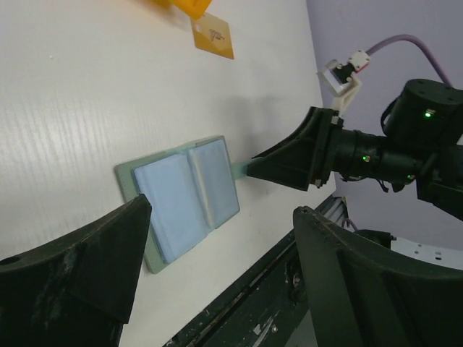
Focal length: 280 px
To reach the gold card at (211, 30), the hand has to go left.
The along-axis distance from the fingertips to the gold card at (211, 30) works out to 30.6 centimeters.
